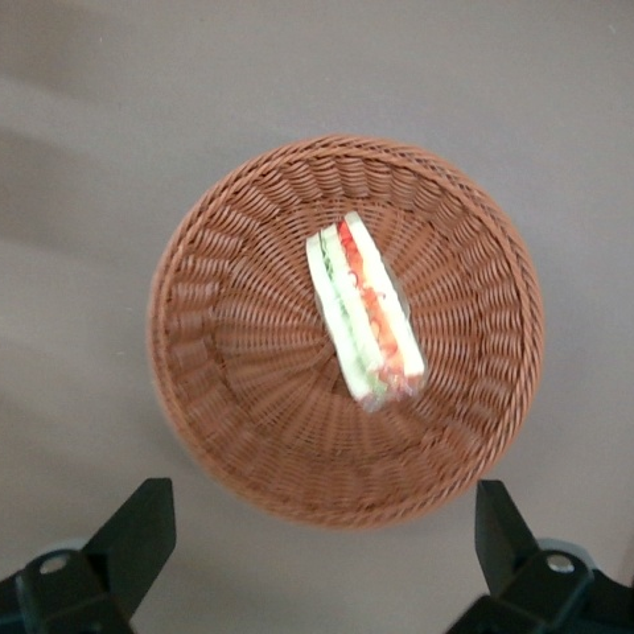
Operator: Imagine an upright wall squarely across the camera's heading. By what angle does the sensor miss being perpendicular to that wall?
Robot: About 6 degrees.
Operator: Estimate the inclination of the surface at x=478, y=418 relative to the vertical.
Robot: About 30 degrees.
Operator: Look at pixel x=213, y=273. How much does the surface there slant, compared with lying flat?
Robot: About 60 degrees.
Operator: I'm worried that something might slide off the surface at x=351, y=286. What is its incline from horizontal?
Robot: About 47 degrees.
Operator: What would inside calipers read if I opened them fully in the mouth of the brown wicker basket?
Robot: About 11 in.
